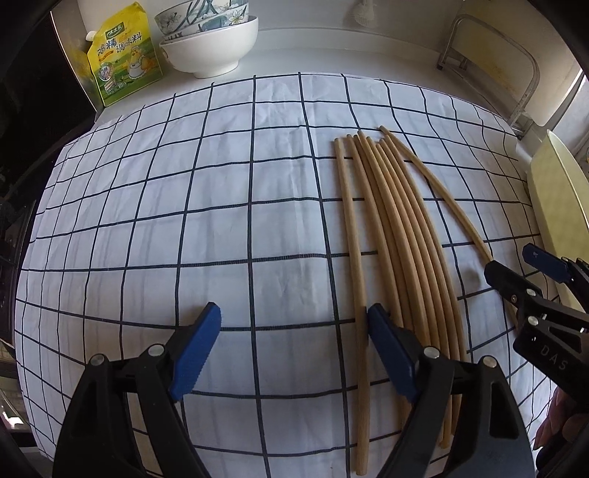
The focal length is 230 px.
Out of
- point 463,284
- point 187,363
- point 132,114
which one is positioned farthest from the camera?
point 132,114

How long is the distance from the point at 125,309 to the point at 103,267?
0.04 m

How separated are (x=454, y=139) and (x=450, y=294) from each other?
0.18 m

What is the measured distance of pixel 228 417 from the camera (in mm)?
94

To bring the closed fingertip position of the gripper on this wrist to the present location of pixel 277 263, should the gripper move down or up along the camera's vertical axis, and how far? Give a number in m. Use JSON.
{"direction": "up", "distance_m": 0.025}

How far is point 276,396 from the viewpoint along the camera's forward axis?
3.92 inches

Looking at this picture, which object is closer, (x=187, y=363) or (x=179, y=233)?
(x=187, y=363)

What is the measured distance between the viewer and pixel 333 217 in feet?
0.46

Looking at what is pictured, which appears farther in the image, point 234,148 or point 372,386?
point 234,148

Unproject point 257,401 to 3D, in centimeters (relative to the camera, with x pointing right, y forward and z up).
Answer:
(-1.9, 9.8, -8.2)

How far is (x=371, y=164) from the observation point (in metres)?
0.15

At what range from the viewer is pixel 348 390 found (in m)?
0.10

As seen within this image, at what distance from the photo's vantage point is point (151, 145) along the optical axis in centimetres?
17.0

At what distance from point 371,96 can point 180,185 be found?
20.0 cm

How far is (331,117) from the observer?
0.588ft

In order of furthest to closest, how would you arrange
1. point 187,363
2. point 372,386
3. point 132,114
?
point 132,114 > point 372,386 > point 187,363

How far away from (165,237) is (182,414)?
0.12m

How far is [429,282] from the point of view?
0.12m

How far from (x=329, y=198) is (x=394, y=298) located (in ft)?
0.25

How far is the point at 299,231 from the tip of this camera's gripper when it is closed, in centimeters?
4.4

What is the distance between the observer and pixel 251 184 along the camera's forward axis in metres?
0.15

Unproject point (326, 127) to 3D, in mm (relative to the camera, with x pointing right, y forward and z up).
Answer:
(28, 174, 103)

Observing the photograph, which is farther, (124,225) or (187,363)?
(124,225)

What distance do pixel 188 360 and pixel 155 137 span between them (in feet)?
0.68

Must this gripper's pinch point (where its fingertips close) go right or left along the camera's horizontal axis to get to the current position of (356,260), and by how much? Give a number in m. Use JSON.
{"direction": "right", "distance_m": 0.037}

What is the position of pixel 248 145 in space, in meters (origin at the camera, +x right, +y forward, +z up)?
(-0.036, 0.164, 0.081)

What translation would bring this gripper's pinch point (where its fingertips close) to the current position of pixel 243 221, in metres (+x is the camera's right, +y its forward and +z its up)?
(-0.031, 0.008, 0.051)
